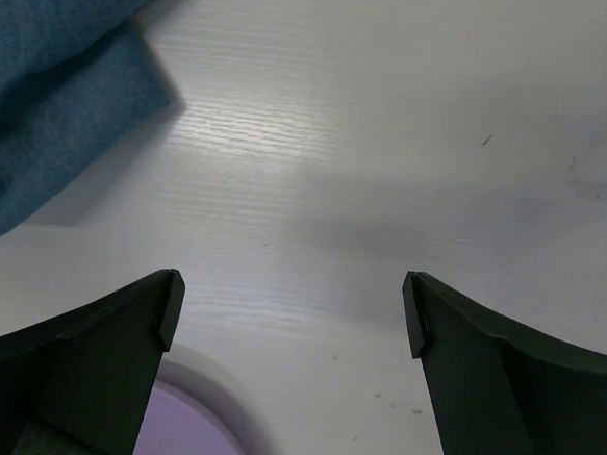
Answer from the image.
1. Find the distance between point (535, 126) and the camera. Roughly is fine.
approx. 21 cm
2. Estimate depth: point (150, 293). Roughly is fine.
approx. 13 cm
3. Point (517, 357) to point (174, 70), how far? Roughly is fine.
approx. 23 cm
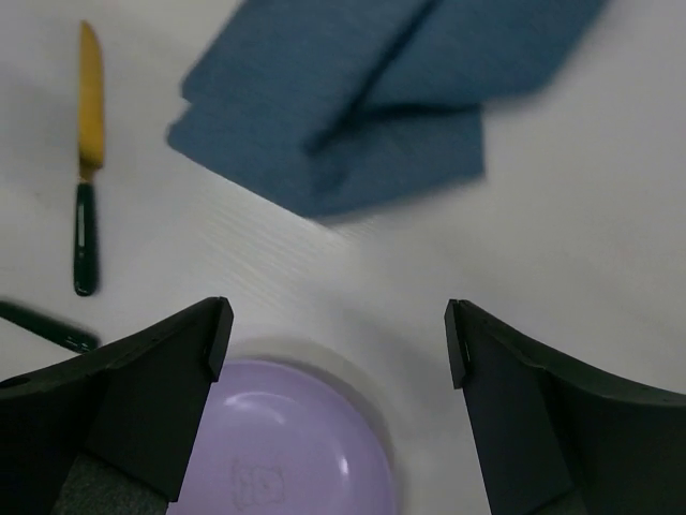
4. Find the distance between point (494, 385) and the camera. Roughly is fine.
approx. 10 cm
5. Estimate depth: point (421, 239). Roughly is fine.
approx. 29 cm
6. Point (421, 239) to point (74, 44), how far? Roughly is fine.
approx. 29 cm
